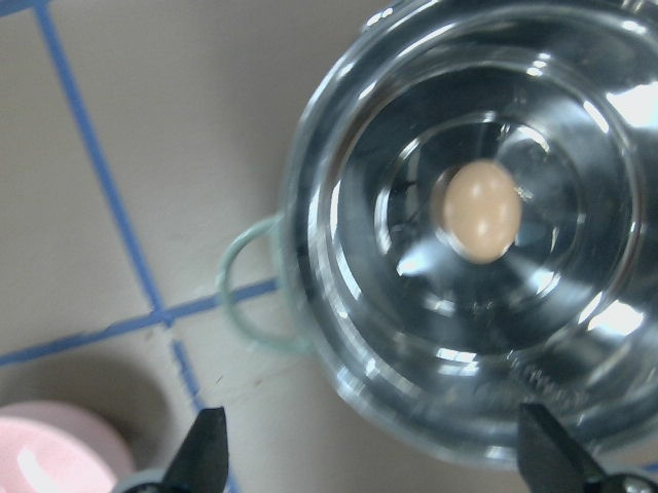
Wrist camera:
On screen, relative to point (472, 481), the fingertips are higher.
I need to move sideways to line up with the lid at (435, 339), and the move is 2.1 in to the right.
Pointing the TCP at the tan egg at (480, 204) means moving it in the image up.
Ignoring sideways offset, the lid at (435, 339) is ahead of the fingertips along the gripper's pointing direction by 5.6 in.
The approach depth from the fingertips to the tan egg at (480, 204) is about 4.5 in.
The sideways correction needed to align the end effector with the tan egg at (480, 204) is 2.8 in to the right.
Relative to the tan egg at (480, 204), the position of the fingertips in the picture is lower.
